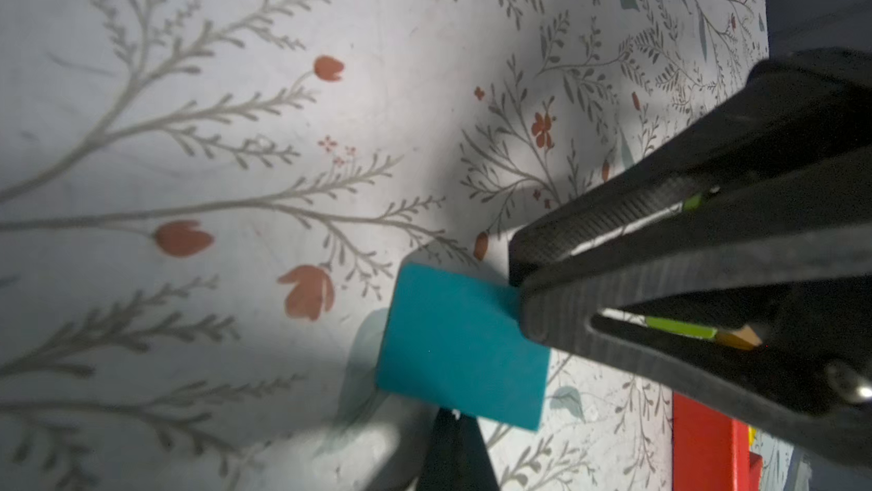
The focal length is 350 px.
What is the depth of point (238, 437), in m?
0.067
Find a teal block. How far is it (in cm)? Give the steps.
Pixel: (459, 358)
Edges: (386, 325), (548, 364)
Span in pixels = √((548 − 386)² + (364 − 325)²) = 167 px
Real span ≈ 4.2 cm
Depth = focal length × real span ÷ span in pixels = 350 × 4.2 ÷ 167 = 8.8 cm
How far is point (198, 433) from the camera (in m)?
0.063
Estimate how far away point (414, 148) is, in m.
0.095
